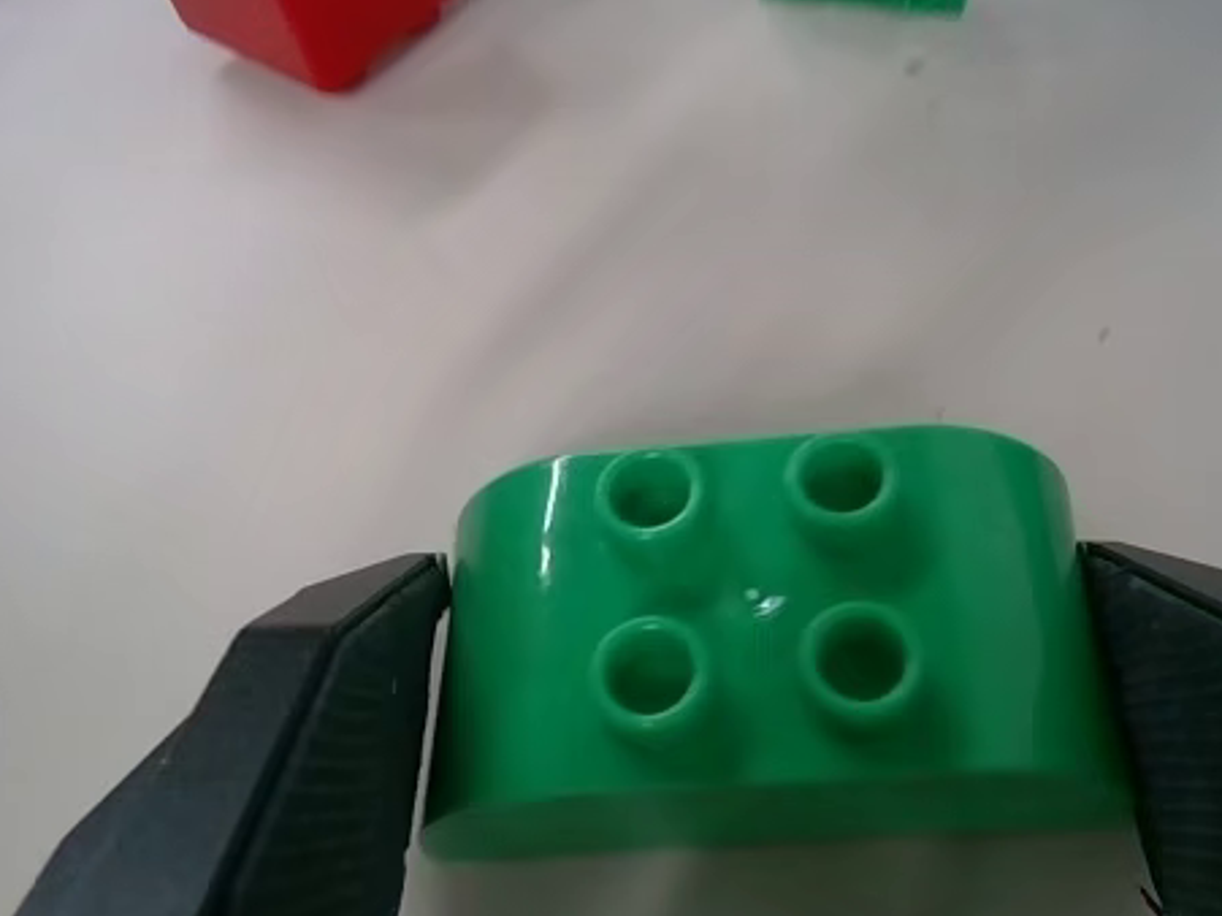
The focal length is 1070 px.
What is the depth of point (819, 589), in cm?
8.6
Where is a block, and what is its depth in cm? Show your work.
Pixel: (797, 635)
Edge pixels: (449, 656), (1088, 623)
Span in the image = √((1088 − 449)² + (656 − 623)²) = 640 px
Physical span ≈ 5.5 cm
Distance = focal length × physical span / span in the image = 1070 × 5.5 / 640 = 9.2 cm
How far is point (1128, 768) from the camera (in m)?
0.089
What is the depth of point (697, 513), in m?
0.089
